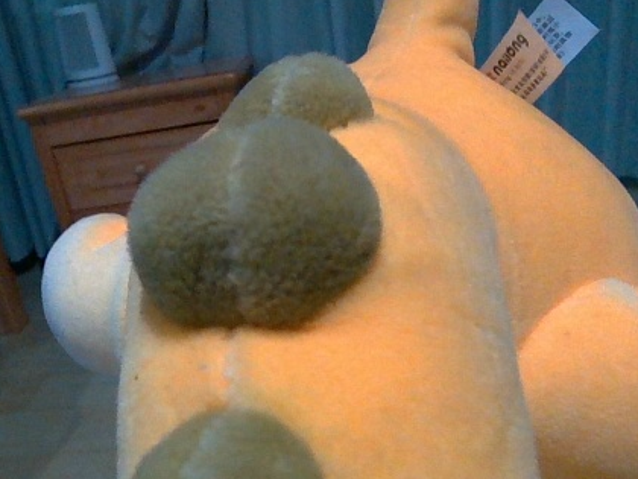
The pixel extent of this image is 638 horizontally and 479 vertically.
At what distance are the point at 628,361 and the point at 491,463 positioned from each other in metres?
0.053

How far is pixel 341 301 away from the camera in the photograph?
65mm

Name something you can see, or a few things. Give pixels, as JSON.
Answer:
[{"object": "white tag", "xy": [540, 47]}]

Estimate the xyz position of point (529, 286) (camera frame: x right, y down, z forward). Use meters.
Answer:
(0.037, 0.008, 0.110)

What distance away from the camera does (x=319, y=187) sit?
62 mm

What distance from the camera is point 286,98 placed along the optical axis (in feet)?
0.269

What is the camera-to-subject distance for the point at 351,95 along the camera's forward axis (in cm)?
8.7

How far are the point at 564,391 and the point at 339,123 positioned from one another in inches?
2.44

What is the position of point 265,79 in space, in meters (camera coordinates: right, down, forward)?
(-0.008, -0.023, 0.087)

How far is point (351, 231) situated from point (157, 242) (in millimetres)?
20

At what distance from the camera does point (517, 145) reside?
124mm

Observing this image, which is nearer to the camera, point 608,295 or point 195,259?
point 195,259

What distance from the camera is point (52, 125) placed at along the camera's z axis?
1.362 m

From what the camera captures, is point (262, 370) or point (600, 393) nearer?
point (262, 370)

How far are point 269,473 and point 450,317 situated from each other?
0.094 ft

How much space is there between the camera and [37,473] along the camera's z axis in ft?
2.918

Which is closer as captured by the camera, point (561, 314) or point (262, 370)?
point (262, 370)

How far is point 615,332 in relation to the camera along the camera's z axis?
0.365 feet
